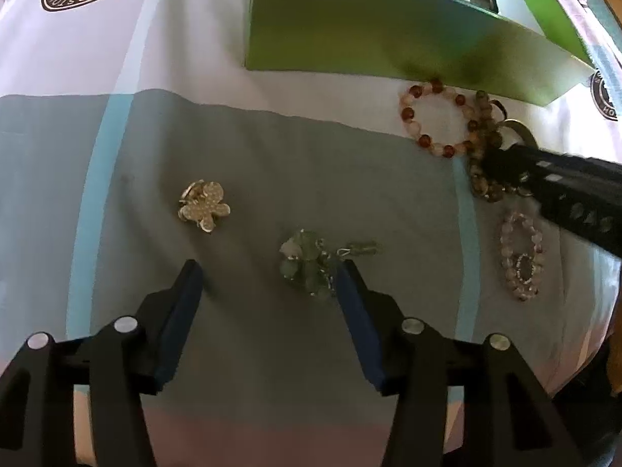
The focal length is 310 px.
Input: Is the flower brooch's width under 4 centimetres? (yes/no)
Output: Yes.
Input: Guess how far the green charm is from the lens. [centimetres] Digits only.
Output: 13.9
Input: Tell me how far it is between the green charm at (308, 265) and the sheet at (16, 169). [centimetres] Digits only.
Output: 16.6
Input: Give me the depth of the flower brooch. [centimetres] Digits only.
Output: 13.4
